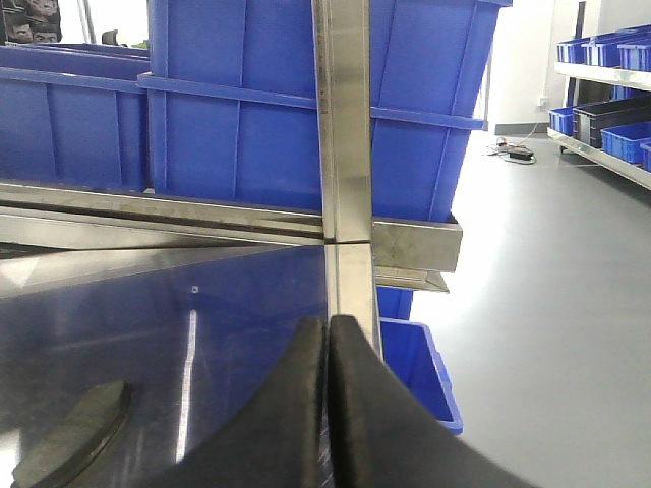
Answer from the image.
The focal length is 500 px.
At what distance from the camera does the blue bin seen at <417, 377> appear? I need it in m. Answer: 1.268 meters.
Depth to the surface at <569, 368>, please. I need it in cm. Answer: 181.7 centimeters.
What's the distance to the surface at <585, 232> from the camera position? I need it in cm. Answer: 292.1 centimeters.
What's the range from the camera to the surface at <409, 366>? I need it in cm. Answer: 130.6 centimeters.
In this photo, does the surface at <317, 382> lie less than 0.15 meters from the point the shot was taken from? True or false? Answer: True.
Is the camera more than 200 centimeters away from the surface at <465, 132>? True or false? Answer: False.
